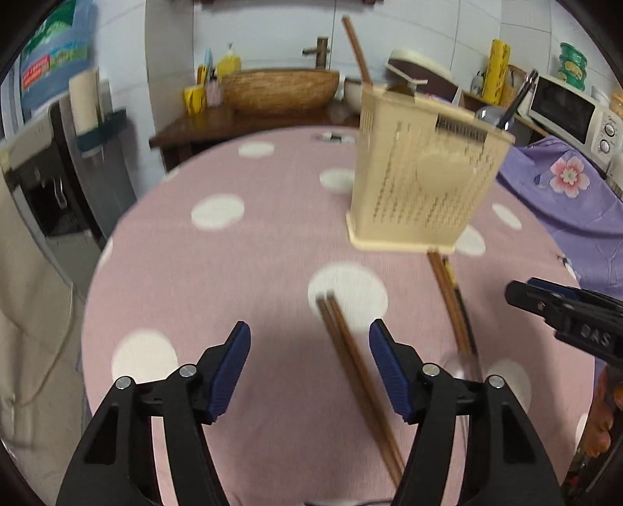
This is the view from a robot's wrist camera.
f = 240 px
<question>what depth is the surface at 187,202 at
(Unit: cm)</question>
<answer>29</answer>
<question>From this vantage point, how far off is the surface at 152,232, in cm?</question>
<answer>25</answer>
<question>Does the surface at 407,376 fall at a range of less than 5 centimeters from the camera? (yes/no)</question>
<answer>No.</answer>
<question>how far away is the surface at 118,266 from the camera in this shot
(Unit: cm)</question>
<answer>21</answer>
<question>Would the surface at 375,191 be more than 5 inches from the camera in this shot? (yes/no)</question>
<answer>Yes.</answer>
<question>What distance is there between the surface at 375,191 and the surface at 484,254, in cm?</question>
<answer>19</answer>
